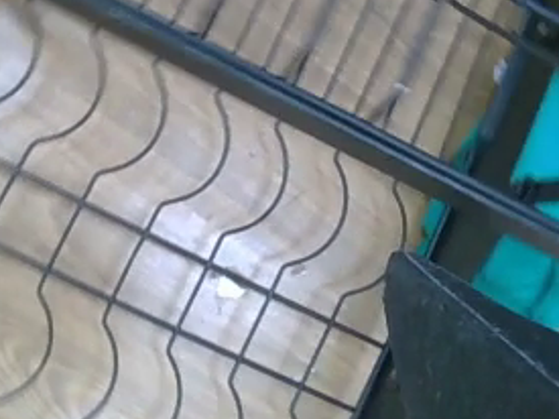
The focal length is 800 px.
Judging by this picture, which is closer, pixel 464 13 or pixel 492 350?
pixel 492 350

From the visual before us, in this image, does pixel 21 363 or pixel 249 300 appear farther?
pixel 249 300

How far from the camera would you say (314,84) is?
44.4 cm

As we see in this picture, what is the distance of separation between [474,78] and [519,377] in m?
0.395

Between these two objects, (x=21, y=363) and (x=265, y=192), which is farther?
(x=265, y=192)

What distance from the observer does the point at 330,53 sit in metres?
0.447

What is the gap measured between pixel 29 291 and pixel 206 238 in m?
0.097

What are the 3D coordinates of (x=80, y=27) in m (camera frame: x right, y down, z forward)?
(-0.106, -0.097, 0.412)

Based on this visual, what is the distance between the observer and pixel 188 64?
0.615 ft

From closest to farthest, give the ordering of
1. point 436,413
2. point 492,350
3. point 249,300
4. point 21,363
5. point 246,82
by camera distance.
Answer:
point 492,350 → point 436,413 → point 246,82 → point 21,363 → point 249,300

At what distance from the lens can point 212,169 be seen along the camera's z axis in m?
0.429

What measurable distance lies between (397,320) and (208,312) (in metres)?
0.293

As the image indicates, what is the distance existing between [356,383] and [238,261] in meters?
0.093

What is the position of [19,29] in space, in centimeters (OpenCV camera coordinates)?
(-13.7, -9.5, 40.4)

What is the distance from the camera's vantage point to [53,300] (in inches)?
16.02

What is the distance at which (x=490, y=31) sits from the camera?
470 mm

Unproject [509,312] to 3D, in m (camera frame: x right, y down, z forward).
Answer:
(0.031, 0.014, 0.114)

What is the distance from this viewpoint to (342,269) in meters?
0.446

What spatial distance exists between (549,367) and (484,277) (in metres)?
0.363

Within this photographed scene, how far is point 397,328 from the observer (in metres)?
0.143

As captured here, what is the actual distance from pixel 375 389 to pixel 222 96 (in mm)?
175

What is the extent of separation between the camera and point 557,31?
1.455ft

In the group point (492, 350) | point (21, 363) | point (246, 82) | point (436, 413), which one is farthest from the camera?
point (21, 363)
